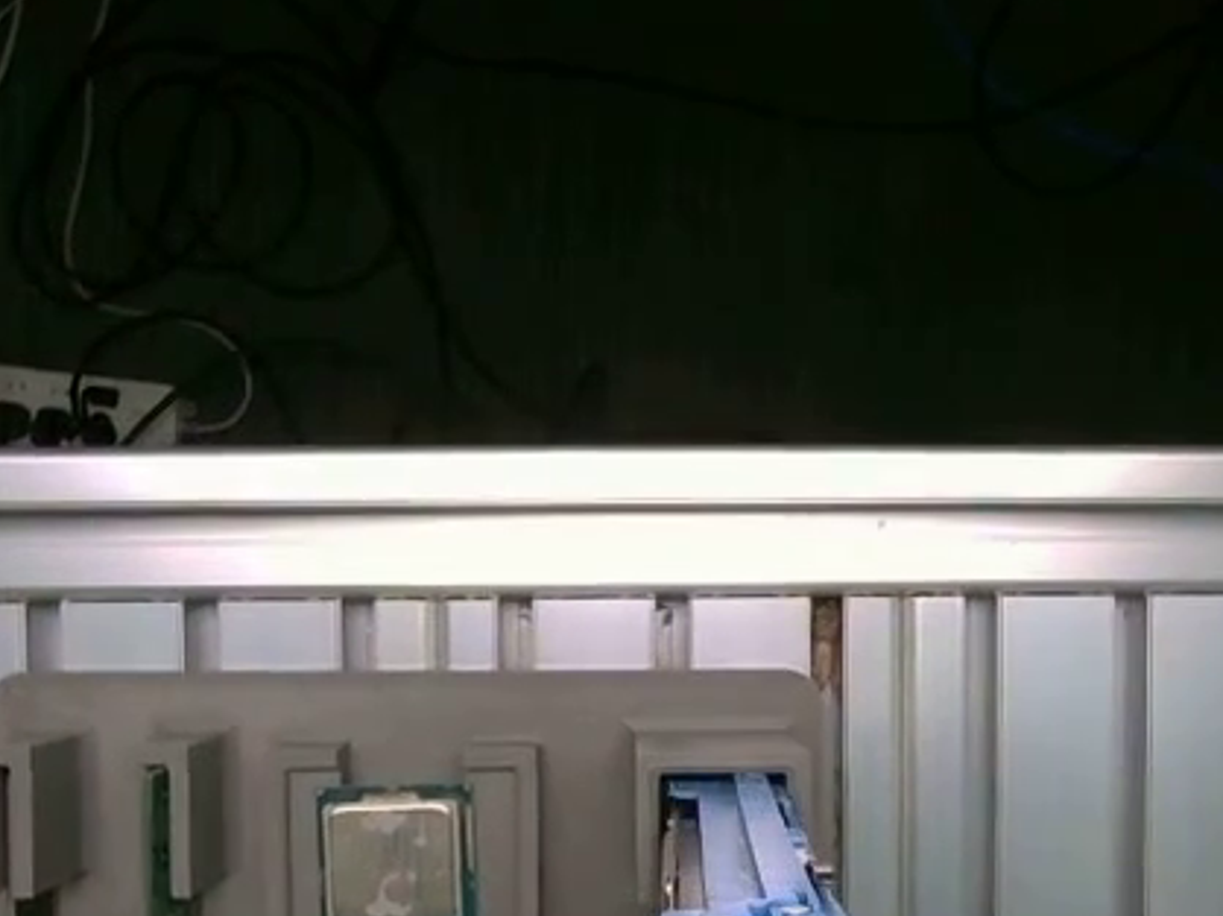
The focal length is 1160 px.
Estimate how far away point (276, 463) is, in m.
0.292
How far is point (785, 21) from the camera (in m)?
1.120
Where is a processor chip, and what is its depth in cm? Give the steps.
Location: (393, 847)
Edge pixels: (322, 866), (465, 861)
Size in the image = sqrt((465 - 322)^2 + (866 - 861)^2) = 143 px
Physical size: about 3.4 cm
Depth = focal length * physical size / size in the image = 1160 * 3.4 / 143 = 27.6 cm
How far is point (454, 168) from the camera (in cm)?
111.3
